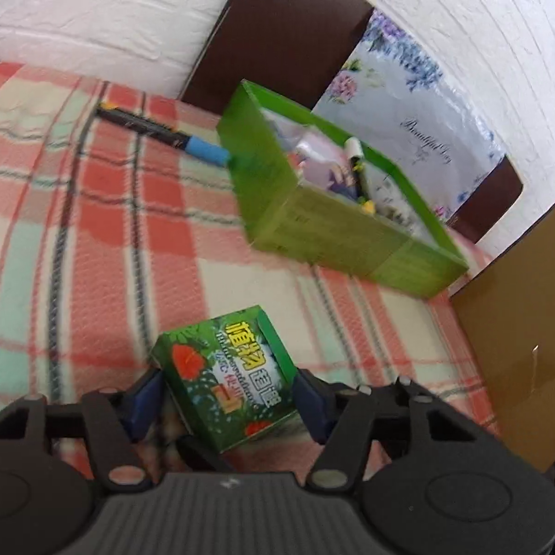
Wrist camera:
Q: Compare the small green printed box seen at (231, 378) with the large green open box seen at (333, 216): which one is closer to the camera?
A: The small green printed box
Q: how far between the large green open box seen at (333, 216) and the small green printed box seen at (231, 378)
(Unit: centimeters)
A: ~14.7 centimeters
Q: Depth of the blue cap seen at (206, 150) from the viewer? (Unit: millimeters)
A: ~298 millimeters
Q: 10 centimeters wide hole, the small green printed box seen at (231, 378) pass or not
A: Yep
